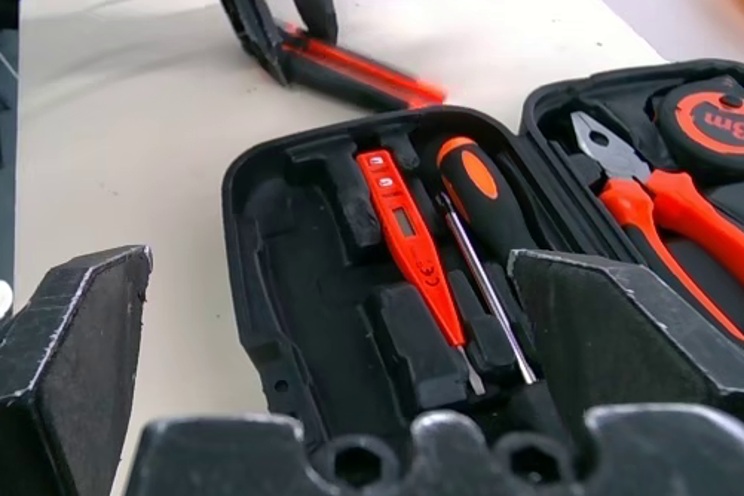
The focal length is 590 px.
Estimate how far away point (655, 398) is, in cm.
6.5
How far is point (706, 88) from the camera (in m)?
0.295
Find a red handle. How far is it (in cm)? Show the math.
Pixel: (628, 202)
Edges: (612, 180), (718, 325)
Span in pixels = √((718 − 612)² + (325 − 180)²) = 180 px
Actual span ≈ 7.4 cm
Depth = focal length × actual span / span in pixels = 590 × 7.4 / 180 = 24.3 cm
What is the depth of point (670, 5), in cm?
39.6
